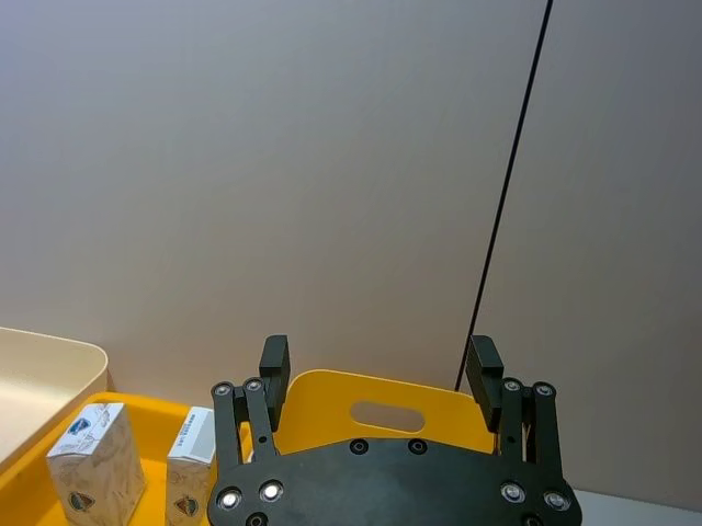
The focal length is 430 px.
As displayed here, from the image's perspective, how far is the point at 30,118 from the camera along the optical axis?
42.5 cm

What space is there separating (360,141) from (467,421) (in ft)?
0.981

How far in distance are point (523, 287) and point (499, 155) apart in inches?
5.18

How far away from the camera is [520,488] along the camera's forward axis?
4.32 inches

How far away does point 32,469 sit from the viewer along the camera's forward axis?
359 millimetres

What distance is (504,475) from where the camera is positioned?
112mm

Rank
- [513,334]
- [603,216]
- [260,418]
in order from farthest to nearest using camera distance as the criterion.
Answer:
[513,334] > [603,216] > [260,418]

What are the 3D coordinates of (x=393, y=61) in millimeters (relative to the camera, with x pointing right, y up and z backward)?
(35, 172, -367)

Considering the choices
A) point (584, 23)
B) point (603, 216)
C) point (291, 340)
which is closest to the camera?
point (584, 23)

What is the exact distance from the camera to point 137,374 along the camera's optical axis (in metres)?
0.515

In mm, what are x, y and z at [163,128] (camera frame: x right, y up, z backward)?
(-181, 129, -412)

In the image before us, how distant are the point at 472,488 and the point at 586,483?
493 millimetres

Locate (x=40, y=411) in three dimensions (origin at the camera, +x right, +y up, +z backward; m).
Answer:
(-0.363, -0.173, -0.496)

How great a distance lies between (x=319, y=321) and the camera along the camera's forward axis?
46.1cm

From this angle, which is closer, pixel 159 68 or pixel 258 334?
pixel 159 68

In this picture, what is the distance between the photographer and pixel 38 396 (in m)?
0.515

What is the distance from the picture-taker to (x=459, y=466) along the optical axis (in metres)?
0.115

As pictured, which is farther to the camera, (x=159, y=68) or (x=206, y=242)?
(x=206, y=242)

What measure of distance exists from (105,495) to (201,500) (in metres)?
0.076

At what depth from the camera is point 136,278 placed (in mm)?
471

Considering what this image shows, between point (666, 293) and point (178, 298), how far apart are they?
494 mm

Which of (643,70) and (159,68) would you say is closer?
(643,70)

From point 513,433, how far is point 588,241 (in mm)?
321
